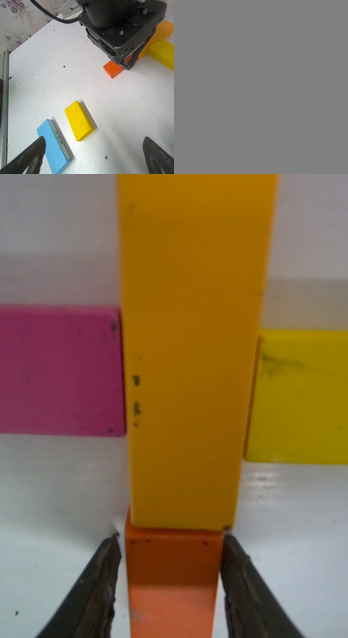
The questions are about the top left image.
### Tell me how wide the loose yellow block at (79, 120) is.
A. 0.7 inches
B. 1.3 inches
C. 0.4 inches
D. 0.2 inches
B

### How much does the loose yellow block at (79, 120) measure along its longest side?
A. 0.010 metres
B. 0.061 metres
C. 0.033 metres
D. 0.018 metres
B

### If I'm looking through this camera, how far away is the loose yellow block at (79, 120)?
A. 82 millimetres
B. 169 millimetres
B

